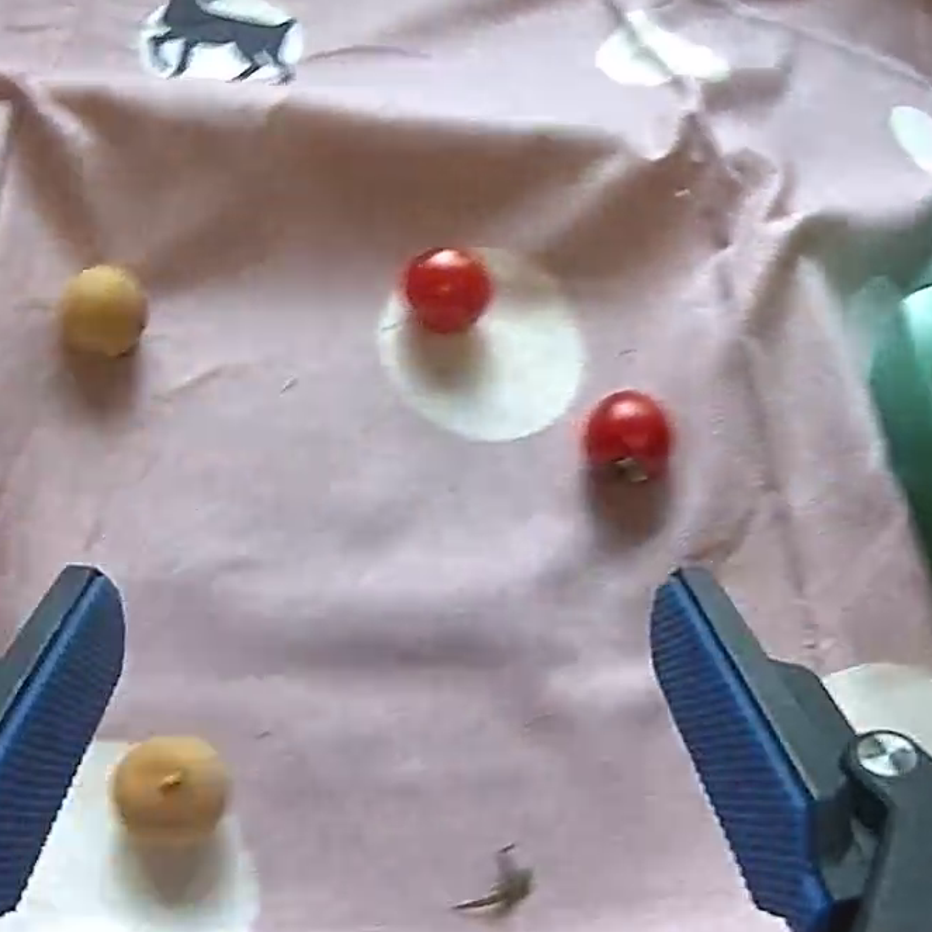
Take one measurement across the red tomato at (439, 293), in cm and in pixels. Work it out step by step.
True size ≈ 2.7 cm
Edge pixels: (409, 309), (487, 270)
Apparent size = sqrt((487 - 409)^2 + (309 - 270)^2) = 87 px
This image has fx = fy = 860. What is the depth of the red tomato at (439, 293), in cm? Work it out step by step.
Depth = focal length * true size / apparent size = 860 * 2.7 / 87 = 26.7 cm
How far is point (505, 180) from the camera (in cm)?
29.5
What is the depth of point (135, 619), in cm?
20.6
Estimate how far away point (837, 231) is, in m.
0.305
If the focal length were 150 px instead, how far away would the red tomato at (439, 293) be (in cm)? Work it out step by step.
Depth = focal length * true size / apparent size = 150 * 2.7 / 87 = 4.7 cm
